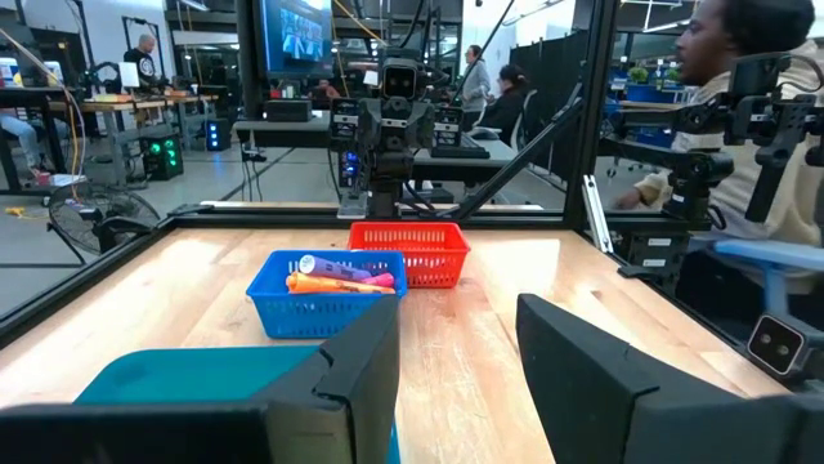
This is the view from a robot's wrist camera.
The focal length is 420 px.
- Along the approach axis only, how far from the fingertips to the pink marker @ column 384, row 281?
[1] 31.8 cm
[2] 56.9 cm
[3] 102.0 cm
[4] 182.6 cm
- 1
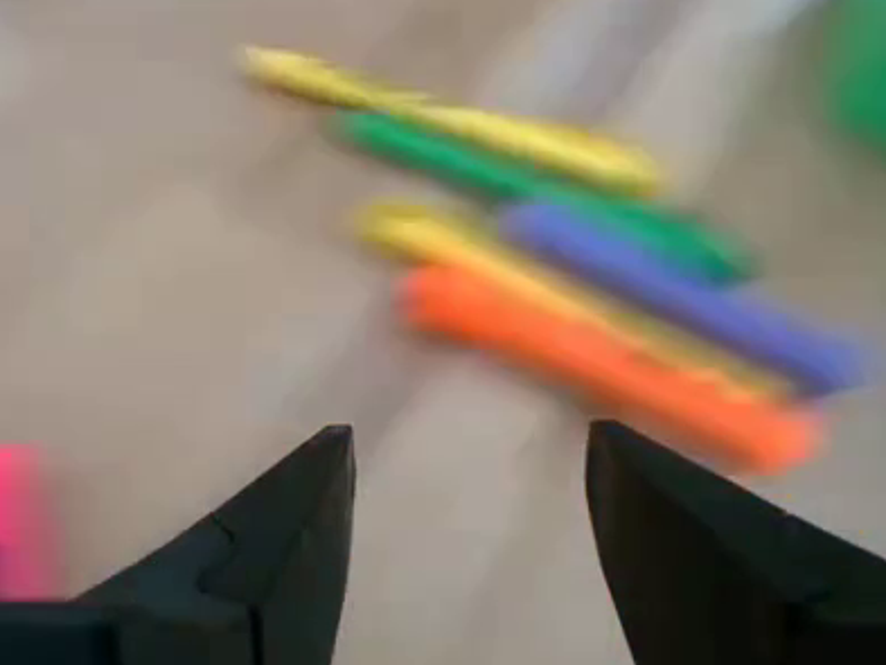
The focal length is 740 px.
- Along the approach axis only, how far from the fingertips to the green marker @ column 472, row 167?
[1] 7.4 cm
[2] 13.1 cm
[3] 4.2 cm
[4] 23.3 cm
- 2
